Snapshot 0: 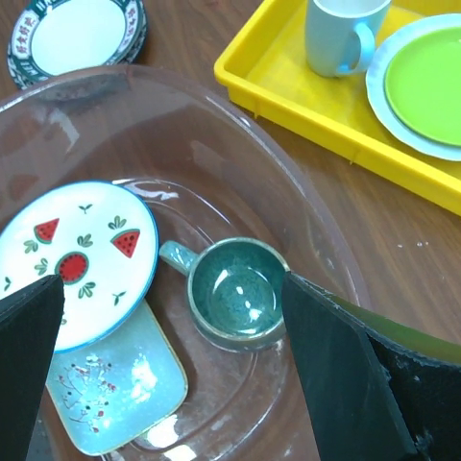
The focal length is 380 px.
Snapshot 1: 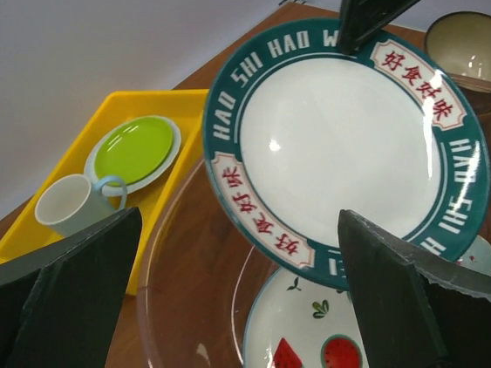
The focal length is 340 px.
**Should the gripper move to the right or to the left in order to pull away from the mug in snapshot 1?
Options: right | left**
right

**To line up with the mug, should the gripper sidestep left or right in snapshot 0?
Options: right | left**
right

